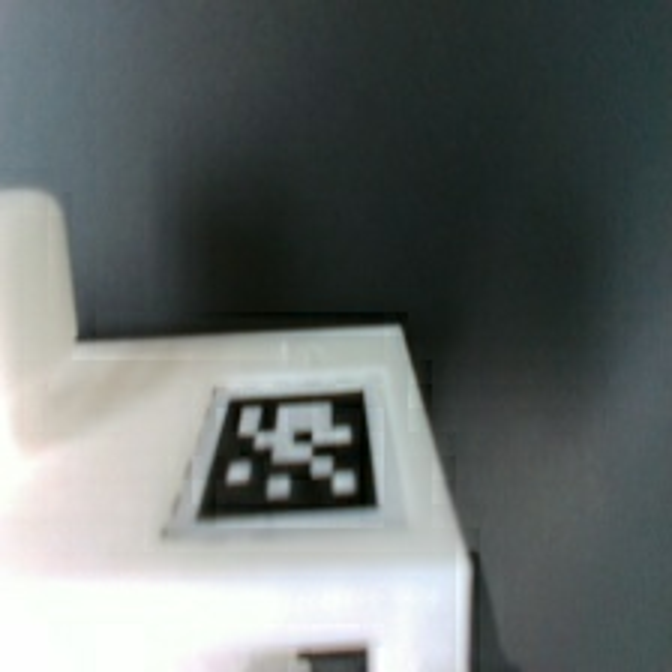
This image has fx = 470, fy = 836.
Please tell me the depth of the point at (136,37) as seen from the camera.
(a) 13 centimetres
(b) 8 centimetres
(b) 8 centimetres
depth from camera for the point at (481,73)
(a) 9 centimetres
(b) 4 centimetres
(a) 9 centimetres
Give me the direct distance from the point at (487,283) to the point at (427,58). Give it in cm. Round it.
3 centimetres
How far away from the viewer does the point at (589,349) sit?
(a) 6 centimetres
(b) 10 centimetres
(b) 10 centimetres
